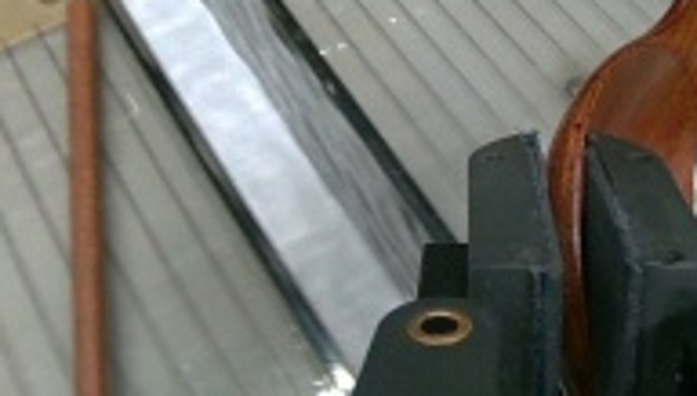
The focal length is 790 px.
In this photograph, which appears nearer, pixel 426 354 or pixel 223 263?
pixel 426 354

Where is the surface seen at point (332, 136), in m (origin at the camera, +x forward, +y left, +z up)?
(0.168, 0.003, 0.013)

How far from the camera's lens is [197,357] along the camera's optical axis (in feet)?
0.664

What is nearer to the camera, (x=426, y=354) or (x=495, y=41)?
(x=426, y=354)

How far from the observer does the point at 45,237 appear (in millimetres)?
224

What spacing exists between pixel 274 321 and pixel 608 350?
129mm

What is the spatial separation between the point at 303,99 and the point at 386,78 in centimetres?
6.4

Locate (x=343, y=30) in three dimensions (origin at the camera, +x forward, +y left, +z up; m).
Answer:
(0.245, 0.001, 0.052)

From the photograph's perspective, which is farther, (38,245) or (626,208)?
(38,245)

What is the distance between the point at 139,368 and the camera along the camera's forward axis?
0.203 meters

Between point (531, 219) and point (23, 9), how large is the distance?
217 millimetres

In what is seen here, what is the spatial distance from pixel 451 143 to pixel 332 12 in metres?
0.061

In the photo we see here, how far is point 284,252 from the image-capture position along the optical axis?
0.212 metres

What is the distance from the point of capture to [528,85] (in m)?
0.227

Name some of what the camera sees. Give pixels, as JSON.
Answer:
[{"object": "wooden spoon", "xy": [687, 19]}]

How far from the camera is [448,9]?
0.800 ft

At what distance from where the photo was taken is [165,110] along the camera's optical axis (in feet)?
0.780

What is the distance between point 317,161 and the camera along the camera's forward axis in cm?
21.5
